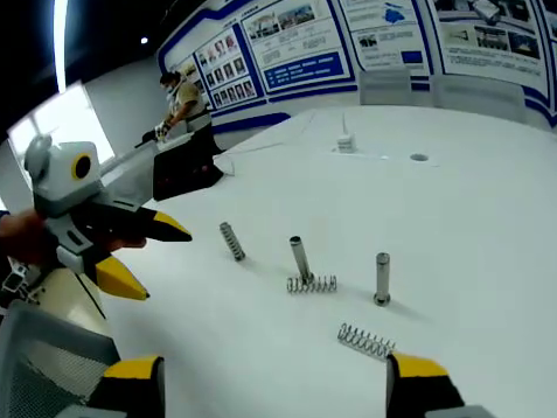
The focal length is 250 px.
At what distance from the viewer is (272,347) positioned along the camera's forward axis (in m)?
0.200

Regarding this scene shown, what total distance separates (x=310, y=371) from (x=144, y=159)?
146.9cm

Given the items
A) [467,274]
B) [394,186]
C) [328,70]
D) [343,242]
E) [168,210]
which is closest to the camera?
[467,274]

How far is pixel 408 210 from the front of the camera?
31.3 centimetres

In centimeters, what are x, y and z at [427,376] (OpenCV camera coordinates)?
(6.0, 6.3, 6.6)

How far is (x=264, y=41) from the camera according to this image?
233.3cm

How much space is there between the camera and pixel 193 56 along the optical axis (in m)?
3.164

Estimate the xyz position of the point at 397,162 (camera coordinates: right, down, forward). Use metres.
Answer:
(0.236, -0.099, 0.447)

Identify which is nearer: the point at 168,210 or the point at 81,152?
the point at 81,152

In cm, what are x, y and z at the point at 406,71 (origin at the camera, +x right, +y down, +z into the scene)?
(98.0, -110.7, 150.9)

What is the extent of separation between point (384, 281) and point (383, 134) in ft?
1.756

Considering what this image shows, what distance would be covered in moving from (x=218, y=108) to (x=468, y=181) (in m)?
3.755

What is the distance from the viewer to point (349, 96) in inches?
85.37

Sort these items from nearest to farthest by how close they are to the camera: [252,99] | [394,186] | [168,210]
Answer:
[394,186] < [168,210] < [252,99]

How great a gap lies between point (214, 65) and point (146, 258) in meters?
3.473

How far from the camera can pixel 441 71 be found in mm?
1416

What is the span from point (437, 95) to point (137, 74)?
191.91 inches

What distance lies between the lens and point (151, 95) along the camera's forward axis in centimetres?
392.6

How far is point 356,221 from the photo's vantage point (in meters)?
0.327

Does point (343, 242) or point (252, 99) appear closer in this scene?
point (343, 242)

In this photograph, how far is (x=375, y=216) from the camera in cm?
32.3

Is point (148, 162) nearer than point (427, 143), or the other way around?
point (427, 143)

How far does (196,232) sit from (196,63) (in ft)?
12.494
